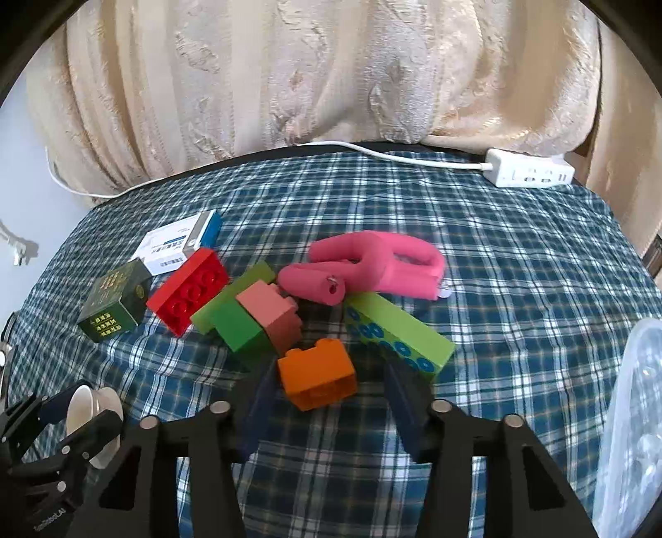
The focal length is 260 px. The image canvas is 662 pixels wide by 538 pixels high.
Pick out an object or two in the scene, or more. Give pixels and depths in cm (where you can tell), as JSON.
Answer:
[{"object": "green-and-pink block", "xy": [259, 323], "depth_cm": 12.8}, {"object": "clear plastic container", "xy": [629, 414]}, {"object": "red block", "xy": [188, 290], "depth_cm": 16.1}, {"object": "orange block", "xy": [317, 373], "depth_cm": 10.7}, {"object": "cream curtain", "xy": [331, 75], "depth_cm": 25.3}, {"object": "white power strip", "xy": [530, 168], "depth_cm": 23.1}]

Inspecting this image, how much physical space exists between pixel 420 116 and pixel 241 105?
277 mm

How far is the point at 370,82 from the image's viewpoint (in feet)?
0.78

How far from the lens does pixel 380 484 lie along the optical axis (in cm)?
9.6

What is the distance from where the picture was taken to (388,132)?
31.1cm

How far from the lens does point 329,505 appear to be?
9.1 cm

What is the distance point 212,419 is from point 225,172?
39.9cm

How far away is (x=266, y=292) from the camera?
0.459 feet

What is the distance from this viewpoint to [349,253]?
5.58 inches

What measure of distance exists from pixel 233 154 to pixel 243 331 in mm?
407

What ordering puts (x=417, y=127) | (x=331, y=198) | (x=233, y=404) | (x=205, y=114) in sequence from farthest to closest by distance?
(x=205, y=114), (x=417, y=127), (x=331, y=198), (x=233, y=404)

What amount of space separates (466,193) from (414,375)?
242 millimetres

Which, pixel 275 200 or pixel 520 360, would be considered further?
pixel 275 200

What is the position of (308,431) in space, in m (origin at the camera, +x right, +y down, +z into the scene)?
(-0.012, 0.072, 0.118)

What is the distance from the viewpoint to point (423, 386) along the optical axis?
84 millimetres

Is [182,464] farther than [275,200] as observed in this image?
No

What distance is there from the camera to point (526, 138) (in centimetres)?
20.1

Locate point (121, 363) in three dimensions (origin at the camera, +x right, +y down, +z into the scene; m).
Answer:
(-0.173, 0.059, 0.149)
